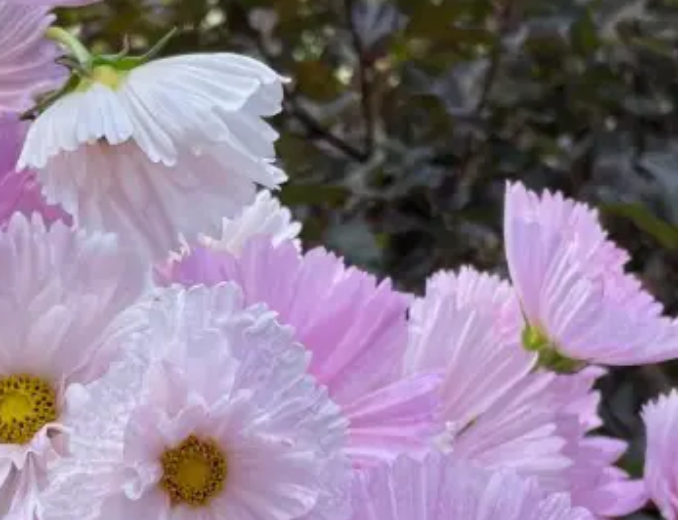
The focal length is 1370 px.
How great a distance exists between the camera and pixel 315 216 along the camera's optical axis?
95cm

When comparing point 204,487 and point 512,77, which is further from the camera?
point 512,77

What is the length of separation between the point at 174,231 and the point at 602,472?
133mm

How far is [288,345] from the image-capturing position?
255 mm

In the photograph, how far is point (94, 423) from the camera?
0.81ft

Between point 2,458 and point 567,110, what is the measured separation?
81 cm

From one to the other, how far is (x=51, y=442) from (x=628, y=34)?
798mm

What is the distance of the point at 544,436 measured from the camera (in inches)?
12.7

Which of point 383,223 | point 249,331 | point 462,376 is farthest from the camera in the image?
point 383,223

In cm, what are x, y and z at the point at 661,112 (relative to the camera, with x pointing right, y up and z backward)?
(22, 10, -99)

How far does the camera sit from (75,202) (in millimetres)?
294

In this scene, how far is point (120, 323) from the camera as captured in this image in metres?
0.27

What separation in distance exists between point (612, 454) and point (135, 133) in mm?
155

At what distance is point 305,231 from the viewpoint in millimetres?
900

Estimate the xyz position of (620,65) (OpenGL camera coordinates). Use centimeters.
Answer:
(20, 14, -102)

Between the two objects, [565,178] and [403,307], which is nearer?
[403,307]

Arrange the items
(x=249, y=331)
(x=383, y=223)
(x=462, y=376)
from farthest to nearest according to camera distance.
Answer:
1. (x=383, y=223)
2. (x=462, y=376)
3. (x=249, y=331)

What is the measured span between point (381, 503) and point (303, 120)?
2.29 ft

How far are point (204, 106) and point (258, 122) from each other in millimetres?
16

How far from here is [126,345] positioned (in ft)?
0.85

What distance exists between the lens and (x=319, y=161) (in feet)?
3.10

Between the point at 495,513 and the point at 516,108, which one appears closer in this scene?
the point at 495,513

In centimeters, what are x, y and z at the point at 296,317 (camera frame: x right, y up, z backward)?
(-1, -1, -29)
